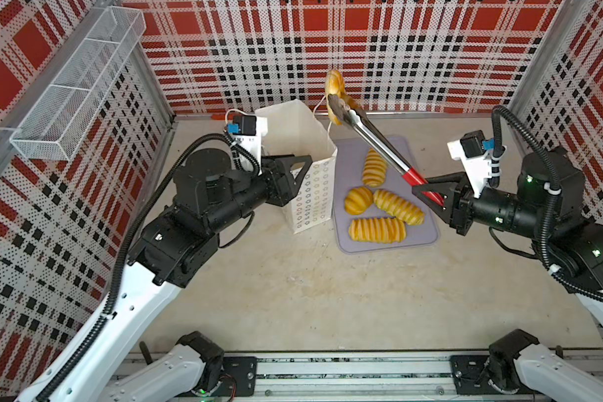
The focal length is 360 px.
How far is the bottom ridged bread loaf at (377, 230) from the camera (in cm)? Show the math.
Endpoints: (348, 230), (406, 230)
True span ≈ 14.9 cm
Span in the image = 406 − 348 = 58 px
Distance from the camera = focal length × true span / span in the image = 360 × 14.9 / 58 = 92.5 cm
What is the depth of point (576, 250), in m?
0.435
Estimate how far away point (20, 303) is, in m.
0.668
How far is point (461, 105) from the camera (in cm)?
124.7
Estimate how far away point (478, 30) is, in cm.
103.8
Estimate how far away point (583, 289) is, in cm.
41.9
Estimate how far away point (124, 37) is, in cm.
82.3
